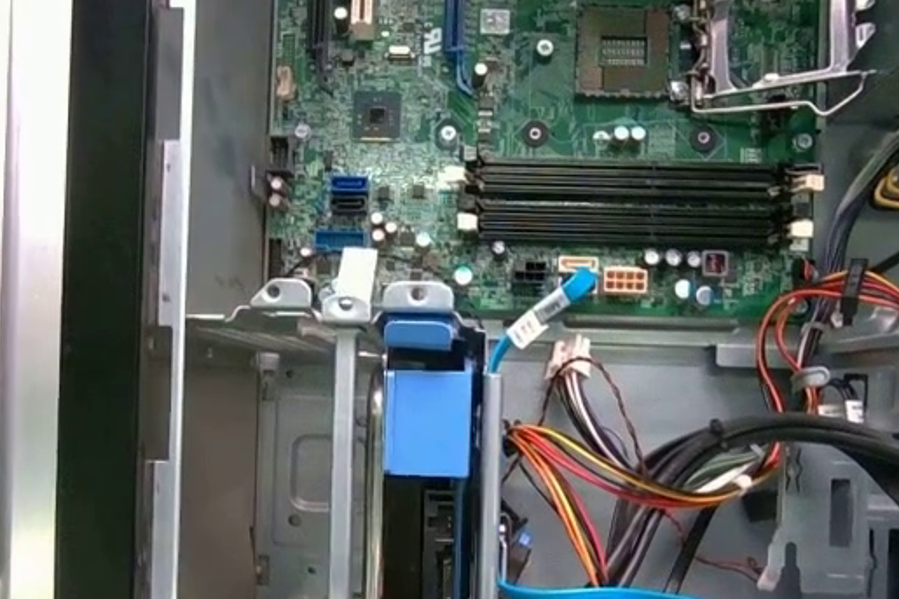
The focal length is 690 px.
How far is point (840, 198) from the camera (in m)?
0.31
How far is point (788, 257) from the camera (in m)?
0.30
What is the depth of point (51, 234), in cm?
33.8
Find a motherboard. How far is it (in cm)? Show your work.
Location: (486, 123)
Opposite edges: (271, 143), (814, 143)
Size in pixels = 814 - 271 = 543 px
True size ≈ 24.0 cm
Distance = focal length · true size / size in pixels = 690 · 24.0 / 543 = 30.5 cm
